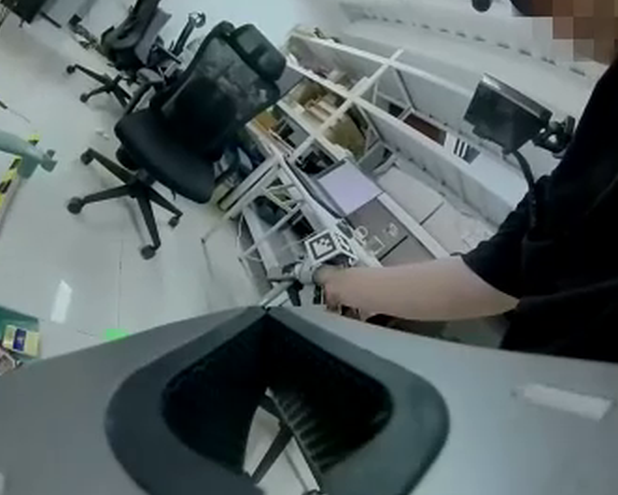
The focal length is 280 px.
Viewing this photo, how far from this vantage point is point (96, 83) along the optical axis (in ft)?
5.54

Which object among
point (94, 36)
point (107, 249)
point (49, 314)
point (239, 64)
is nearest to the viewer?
point (49, 314)

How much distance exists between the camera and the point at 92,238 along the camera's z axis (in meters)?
0.98

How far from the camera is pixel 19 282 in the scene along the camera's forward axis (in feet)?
2.01

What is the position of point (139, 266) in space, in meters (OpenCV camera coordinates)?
(-0.747, 0.114, 1.139)

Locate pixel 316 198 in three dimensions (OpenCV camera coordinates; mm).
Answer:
(36, -212, 1240)

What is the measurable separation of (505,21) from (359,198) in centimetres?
202.6

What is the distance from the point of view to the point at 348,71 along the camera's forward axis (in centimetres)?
282.4

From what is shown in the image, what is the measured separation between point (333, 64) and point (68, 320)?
3538 mm

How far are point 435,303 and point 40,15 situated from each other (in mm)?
3618

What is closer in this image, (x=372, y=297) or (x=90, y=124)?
(x=372, y=297)

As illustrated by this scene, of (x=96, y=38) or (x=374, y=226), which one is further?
(x=96, y=38)

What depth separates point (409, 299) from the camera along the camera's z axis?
0.50m

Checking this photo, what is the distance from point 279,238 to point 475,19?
8.625ft

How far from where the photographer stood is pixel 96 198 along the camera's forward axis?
99.1 centimetres

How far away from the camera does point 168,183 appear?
0.97 meters

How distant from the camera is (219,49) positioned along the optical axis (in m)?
1.18

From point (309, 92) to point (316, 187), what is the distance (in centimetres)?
161.6

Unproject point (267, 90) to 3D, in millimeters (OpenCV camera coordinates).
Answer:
(-210, -858, 1373)

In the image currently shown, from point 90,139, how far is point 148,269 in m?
0.93

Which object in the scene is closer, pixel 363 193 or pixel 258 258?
pixel 363 193

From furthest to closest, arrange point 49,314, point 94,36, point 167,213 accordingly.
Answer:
point 94,36
point 167,213
point 49,314

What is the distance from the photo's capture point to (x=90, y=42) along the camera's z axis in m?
1.91
